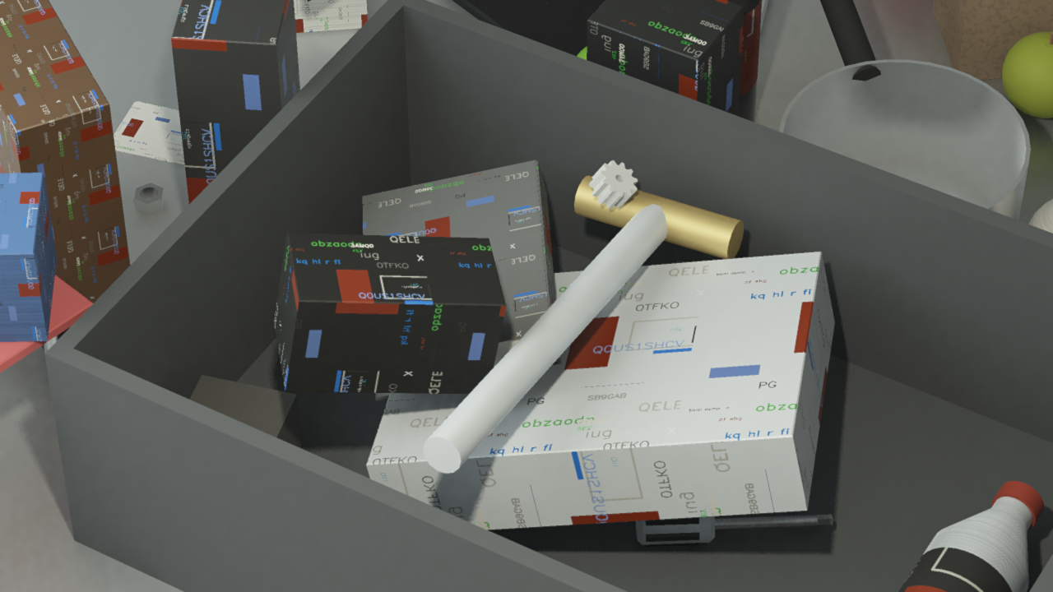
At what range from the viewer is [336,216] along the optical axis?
218.1cm

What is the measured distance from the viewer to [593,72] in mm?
2104

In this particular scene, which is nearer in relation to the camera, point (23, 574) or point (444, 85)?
point (23, 574)

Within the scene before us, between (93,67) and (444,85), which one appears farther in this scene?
(93,67)

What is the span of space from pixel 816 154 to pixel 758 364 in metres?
0.160

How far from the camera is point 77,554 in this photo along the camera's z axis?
6.667 feet

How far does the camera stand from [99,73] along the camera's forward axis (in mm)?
2369

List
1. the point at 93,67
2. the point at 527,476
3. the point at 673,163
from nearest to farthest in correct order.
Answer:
the point at 527,476 → the point at 673,163 → the point at 93,67

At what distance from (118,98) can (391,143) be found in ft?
0.812

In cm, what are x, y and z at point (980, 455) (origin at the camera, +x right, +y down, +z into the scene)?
(29.6, 10.4, 208.5)

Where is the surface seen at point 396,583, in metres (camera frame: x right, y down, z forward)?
(-0.077, 0.169, 1.879)

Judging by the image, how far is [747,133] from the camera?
2060mm

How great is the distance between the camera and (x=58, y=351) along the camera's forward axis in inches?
75.70

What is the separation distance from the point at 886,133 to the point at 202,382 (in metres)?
0.541

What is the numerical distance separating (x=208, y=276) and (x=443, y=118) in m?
0.243

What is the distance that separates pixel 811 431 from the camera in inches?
77.45

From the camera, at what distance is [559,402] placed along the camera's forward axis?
1.978m
